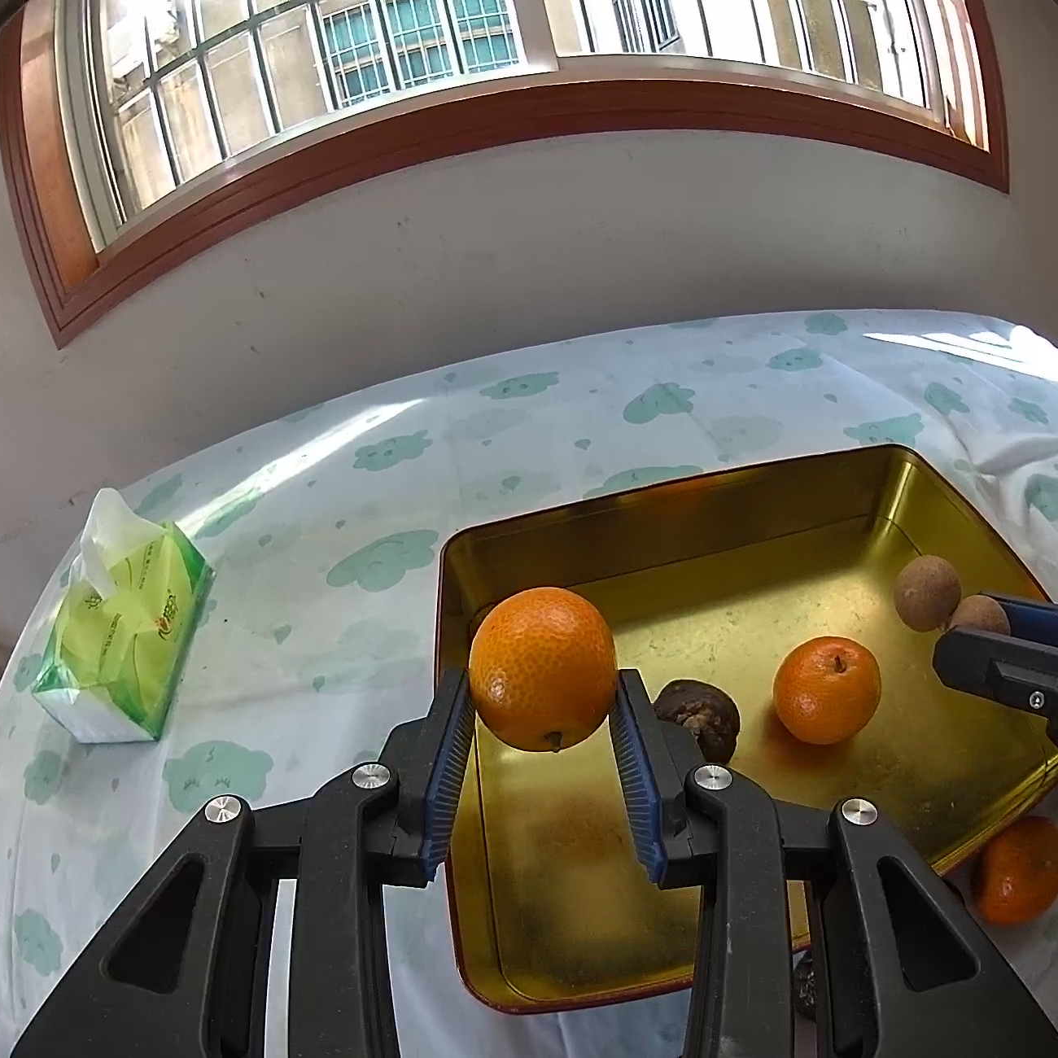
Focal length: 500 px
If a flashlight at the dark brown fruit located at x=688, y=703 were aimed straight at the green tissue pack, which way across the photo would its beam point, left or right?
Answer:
left
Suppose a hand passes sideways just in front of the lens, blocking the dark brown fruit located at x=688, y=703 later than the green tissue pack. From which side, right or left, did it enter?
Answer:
left
